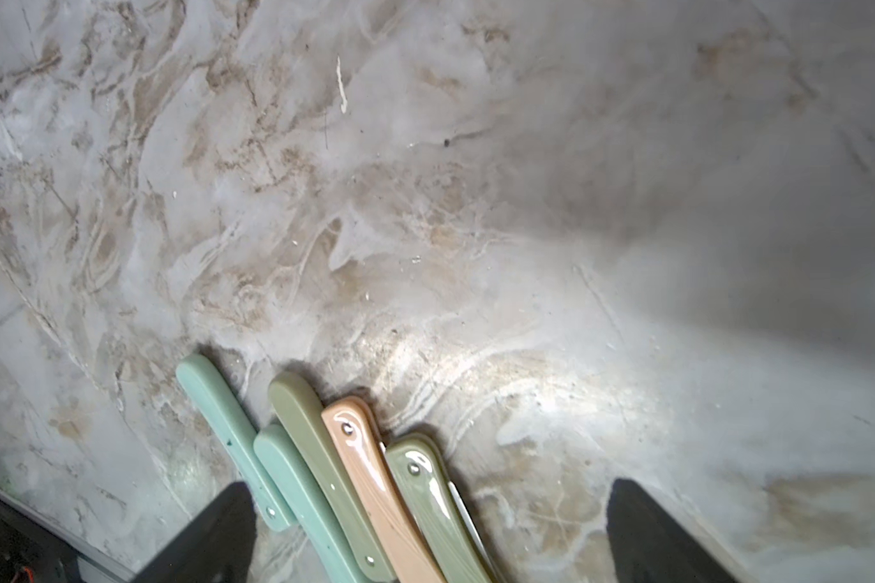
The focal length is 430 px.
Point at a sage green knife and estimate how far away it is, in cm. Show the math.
Pixel: (295, 401)
Opposite edges: (279, 374), (392, 580)
Size in pixels = sqrt((392 - 279)^2 + (580 - 374)^2) = 235 px
Physical size: about 10.1 cm
Distance = focal length * physical size / size in pixels = 430 * 10.1 / 235 = 18.5 cm
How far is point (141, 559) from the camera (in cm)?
30.7
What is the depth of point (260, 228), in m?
0.19
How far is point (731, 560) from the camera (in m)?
0.14
